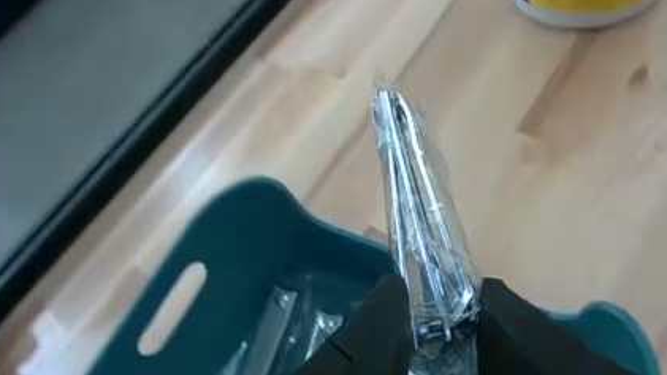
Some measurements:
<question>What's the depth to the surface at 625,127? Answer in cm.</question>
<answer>Approx. 27.9 cm.</answer>
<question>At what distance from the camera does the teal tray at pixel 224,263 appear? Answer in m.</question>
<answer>Approx. 0.262 m.</answer>
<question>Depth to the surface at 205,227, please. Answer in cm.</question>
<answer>Approx. 25.1 cm.</answer>
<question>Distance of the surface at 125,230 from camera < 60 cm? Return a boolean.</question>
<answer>True</answer>
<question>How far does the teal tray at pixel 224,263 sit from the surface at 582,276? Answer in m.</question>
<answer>Approx. 0.181 m.</answer>
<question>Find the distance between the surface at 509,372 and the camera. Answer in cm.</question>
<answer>Approx. 7.3 cm.</answer>
